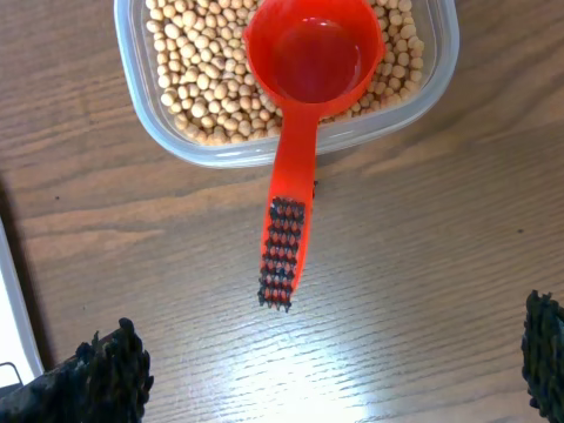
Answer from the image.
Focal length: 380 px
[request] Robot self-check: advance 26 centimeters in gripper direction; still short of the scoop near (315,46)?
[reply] no
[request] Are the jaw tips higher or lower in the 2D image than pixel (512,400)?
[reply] higher
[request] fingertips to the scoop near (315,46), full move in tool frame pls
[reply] 0.4 centimeters to the left, 6.6 centimeters up, 14.8 centimeters forward
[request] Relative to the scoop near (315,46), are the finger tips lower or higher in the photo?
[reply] lower
